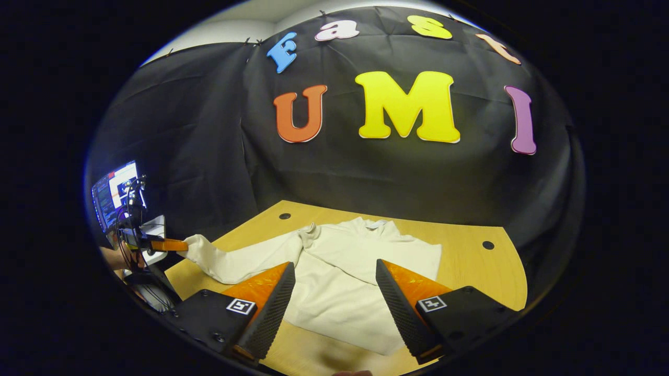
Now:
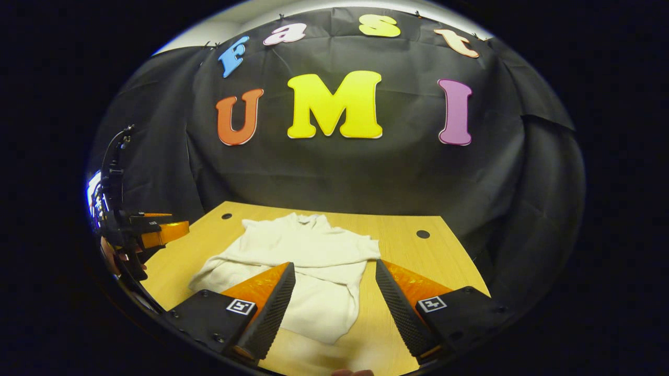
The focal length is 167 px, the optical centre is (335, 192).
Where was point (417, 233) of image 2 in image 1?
[483, 244]
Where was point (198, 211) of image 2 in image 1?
[252, 209]
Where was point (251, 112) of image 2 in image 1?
[315, 108]
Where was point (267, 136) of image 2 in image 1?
[332, 134]
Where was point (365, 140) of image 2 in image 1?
[441, 144]
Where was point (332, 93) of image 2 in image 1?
[406, 92]
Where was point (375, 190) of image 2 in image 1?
[447, 197]
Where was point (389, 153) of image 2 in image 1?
[464, 159]
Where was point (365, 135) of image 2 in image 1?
[443, 139]
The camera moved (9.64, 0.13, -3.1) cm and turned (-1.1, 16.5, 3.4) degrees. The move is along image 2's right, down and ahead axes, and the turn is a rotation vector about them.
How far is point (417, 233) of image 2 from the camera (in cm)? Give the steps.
Same point in image 1: (483, 244)
Lens distortion: too large to triangulate
Estimated depth ~ 56.5 cm
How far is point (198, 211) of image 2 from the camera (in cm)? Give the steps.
Same point in image 1: (252, 209)
Lens distortion: too large to triangulate
Estimated depth ~ 84.2 cm
